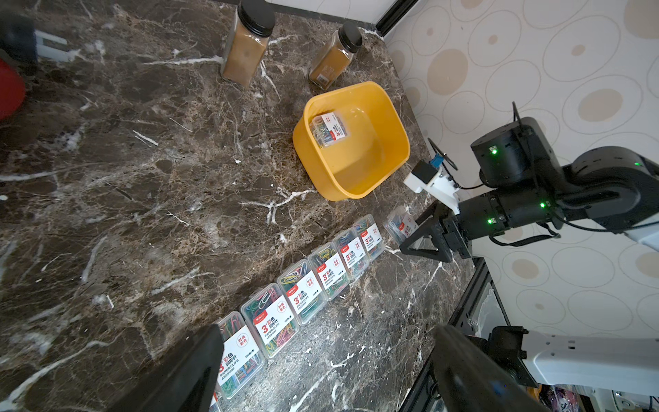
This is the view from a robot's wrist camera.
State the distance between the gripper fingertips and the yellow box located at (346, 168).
373 millimeters.
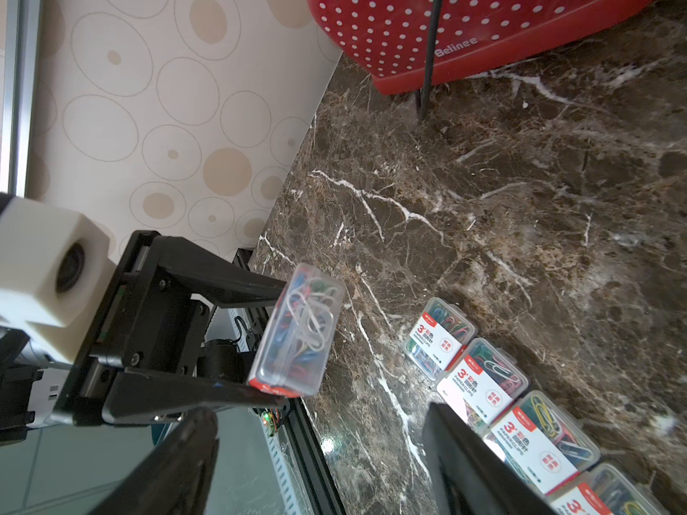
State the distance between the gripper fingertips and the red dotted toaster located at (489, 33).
339 millimeters.
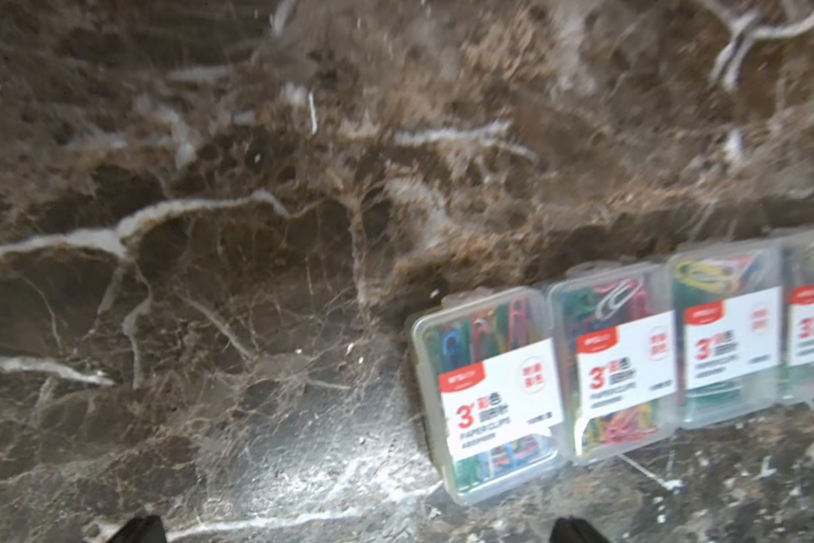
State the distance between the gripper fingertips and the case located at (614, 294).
137 millimeters.
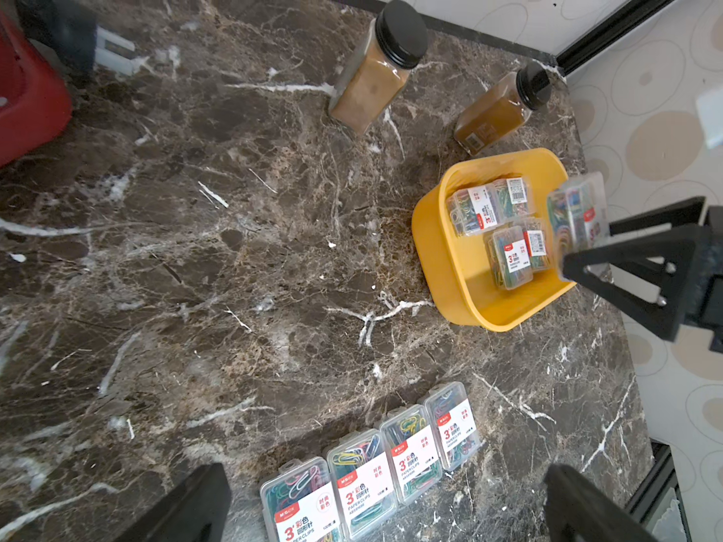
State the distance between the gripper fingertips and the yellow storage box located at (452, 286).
244 millimeters.
